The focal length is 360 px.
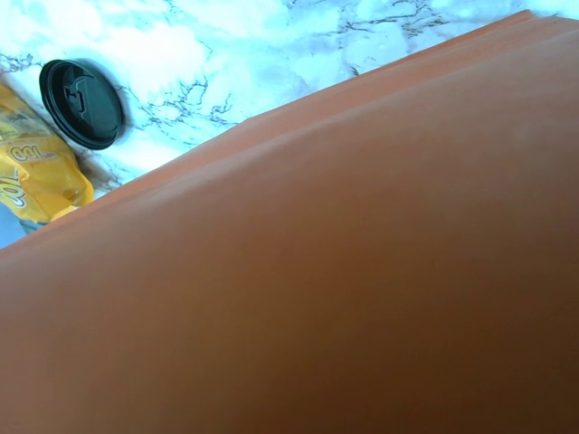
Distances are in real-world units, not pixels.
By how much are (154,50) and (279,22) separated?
0.413ft

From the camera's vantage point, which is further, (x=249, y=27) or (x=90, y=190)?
(x=90, y=190)

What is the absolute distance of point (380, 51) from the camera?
23.4cm

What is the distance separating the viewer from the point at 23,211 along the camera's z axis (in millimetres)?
436

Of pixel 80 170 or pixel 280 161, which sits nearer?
pixel 280 161

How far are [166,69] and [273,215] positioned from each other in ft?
0.96

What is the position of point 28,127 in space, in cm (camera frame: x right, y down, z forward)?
(-29.8, -10.3, 39.7)

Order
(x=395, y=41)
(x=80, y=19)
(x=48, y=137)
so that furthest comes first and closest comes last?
(x=48, y=137) > (x=80, y=19) > (x=395, y=41)

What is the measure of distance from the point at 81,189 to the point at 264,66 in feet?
0.94

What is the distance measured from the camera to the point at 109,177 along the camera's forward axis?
0.43 meters

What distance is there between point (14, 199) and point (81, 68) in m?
0.19

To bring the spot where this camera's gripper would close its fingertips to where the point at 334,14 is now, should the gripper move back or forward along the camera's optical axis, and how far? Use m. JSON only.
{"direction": "forward", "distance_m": 0.085}

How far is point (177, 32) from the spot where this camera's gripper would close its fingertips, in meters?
0.24

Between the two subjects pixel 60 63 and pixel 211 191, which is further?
pixel 60 63

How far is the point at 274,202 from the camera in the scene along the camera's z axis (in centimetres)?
8.1

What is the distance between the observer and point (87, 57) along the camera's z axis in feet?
1.14

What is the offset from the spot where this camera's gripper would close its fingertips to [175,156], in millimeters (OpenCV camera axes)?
(-115, -84, 217)

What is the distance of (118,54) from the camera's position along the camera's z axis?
0.33 metres

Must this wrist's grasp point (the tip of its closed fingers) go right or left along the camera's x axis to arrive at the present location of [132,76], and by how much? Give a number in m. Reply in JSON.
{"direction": "left", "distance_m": 0.146}

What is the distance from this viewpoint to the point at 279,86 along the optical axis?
0.28 metres

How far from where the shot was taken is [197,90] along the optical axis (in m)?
0.31

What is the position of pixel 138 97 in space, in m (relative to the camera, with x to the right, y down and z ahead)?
(-0.150, -0.119, 0.345)

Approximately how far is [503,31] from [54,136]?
0.46 metres

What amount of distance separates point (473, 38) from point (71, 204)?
43.8 cm

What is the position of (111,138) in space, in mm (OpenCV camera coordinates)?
(-192, -86, 376)

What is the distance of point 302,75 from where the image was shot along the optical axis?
265 millimetres

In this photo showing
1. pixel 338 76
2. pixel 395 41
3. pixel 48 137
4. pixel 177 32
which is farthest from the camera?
pixel 48 137
